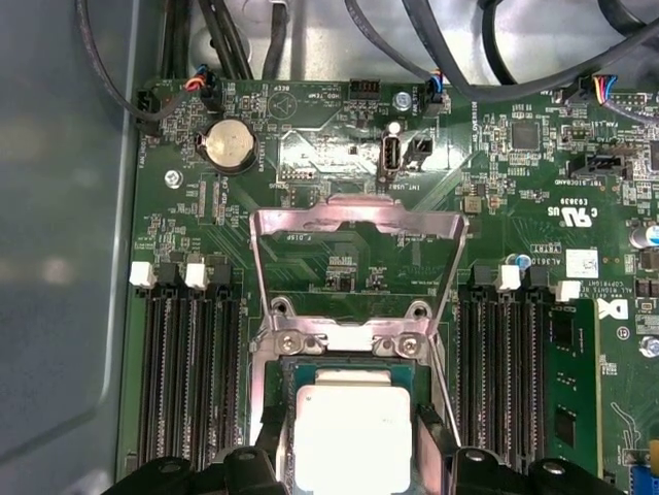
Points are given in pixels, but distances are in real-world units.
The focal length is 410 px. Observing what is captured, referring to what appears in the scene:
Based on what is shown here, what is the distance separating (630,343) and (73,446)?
211 millimetres

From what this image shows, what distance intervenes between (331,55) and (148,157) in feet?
0.308

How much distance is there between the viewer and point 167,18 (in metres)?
0.190

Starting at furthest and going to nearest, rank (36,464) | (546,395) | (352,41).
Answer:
(352,41) > (546,395) > (36,464)

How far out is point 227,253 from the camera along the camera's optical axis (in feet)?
0.547

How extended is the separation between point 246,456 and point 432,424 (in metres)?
0.062

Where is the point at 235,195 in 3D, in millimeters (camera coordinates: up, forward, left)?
(23, 169, 38)

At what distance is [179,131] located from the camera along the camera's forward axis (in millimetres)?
171

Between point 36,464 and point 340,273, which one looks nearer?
point 36,464

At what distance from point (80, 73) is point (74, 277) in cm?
6.8

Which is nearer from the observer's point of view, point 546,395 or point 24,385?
point 24,385

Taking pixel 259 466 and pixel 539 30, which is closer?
pixel 259 466

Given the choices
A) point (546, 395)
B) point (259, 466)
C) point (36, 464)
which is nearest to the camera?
point (259, 466)

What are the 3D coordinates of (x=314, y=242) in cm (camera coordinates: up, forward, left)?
(0.4, 16.7, 0.5)

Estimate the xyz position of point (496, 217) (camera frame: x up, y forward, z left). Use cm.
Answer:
(1.4, 16.7, -6.9)

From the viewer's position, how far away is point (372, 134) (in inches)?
6.72

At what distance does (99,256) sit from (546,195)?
0.177 meters

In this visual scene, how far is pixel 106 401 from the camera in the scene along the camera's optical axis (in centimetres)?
15.4

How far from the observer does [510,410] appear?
15.7 cm

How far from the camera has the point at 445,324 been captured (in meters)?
0.162

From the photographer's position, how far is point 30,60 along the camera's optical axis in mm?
113

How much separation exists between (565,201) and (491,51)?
0.073m

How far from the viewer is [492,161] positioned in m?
0.169
